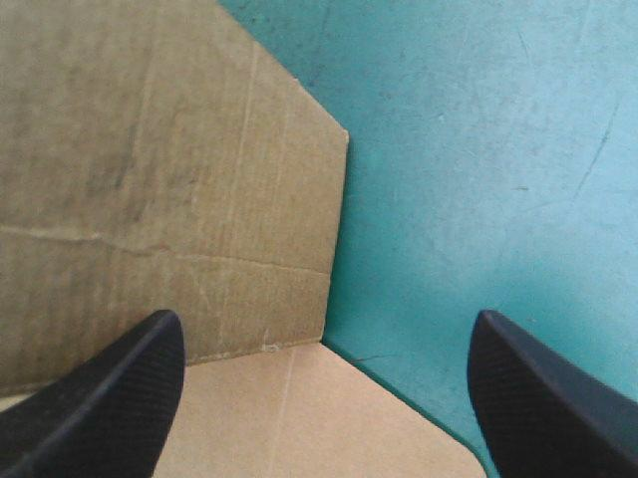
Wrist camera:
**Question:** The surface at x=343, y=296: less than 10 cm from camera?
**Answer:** nope

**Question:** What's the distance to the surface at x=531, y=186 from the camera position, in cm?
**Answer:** 21.5 cm

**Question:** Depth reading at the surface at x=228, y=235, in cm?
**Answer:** 15.0 cm

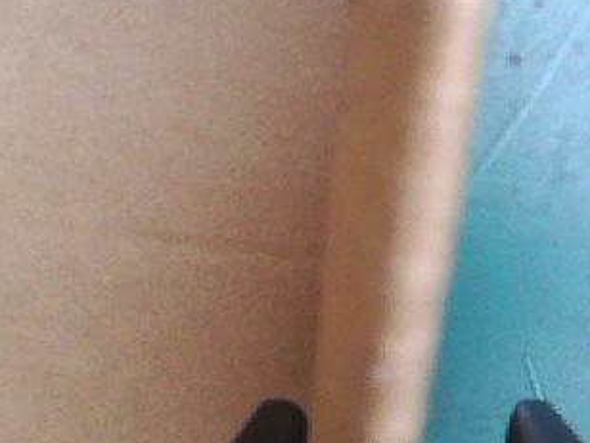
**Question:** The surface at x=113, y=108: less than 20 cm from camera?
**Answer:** yep

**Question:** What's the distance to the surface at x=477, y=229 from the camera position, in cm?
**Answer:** 15.4 cm

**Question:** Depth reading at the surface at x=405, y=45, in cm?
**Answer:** 13.6 cm

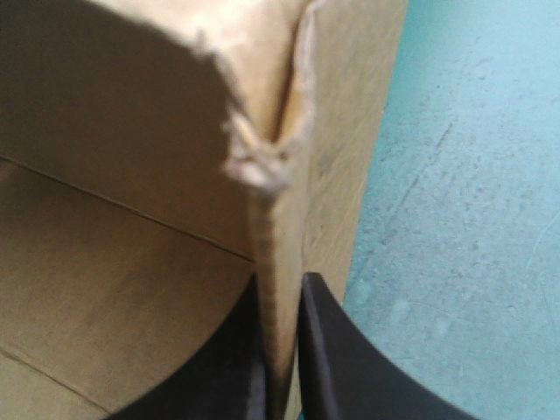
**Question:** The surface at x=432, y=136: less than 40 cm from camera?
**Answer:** yep

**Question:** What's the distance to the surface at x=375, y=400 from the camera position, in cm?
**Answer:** 6.4 cm

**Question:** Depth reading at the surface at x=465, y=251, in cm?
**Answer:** 24.7 cm

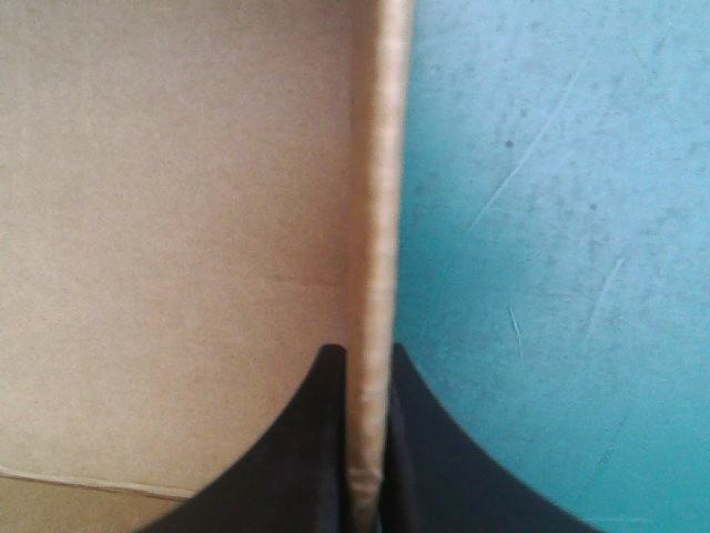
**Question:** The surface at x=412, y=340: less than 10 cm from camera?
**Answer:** nope

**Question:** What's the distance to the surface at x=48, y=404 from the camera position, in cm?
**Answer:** 18.5 cm

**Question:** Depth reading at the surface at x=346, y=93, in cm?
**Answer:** 15.9 cm

